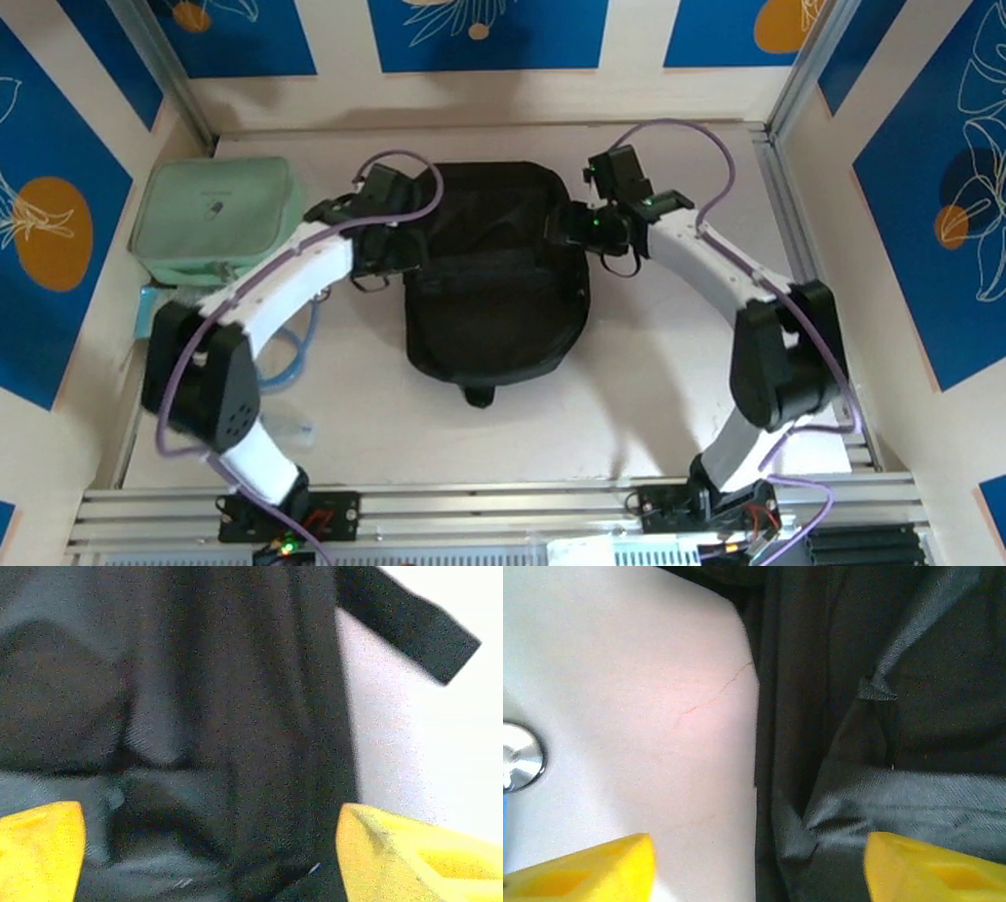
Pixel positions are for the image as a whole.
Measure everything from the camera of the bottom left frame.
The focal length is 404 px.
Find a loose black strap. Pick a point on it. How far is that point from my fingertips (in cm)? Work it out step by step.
Where the fingertips would meet: pixel (212, 822), depth ~ 9.4 cm
Loose black strap: pixel (403, 627), depth ~ 19.0 cm
Ahead = object depth - fingertip depth = 19.0 - 9.4 = 9.6 cm
Right of the fingertips ~ 9.3 cm
Down from the fingertips ~ -5.7 cm
Total distance = sqrt(ahead**2 + right**2 + down**2) = sqrt(9.6**2 + 9.3**2 + (-5.7)**2) = 14.5 cm
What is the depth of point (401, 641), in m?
0.190
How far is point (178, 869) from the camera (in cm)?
16.2
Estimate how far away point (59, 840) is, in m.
0.080
